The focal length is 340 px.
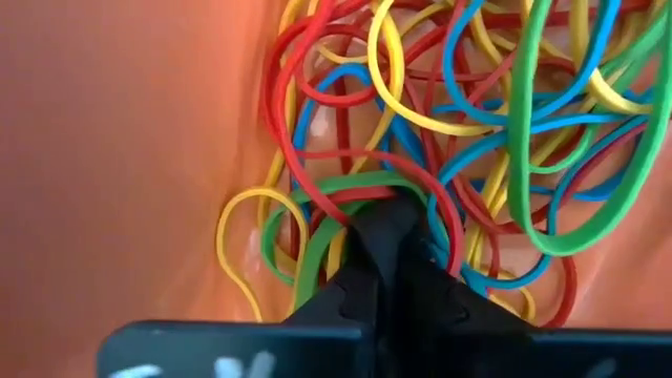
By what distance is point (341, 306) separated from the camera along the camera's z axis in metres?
0.063

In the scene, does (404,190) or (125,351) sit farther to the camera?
(404,190)

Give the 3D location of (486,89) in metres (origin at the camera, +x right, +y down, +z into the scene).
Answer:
(0.038, -0.026, 0.087)

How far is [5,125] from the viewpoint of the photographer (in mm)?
98

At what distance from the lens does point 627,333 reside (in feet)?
0.111

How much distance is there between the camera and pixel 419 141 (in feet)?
0.313

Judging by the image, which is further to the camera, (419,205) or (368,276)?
(419,205)

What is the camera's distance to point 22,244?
4.32 inches

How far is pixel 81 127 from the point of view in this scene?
0.098 m

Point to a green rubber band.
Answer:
[319,227]

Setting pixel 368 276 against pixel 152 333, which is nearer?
pixel 152 333

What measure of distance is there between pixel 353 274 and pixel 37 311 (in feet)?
0.388

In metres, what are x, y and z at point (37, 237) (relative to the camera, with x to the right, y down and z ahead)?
(-0.098, 0.015, 0.109)

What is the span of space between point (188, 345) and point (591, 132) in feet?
0.343

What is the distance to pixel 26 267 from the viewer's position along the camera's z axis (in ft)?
0.369

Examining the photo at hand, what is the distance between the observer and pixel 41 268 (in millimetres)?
112

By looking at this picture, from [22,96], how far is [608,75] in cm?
15.7

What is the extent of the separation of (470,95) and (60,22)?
11.0 centimetres

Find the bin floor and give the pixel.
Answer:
[125, 158]
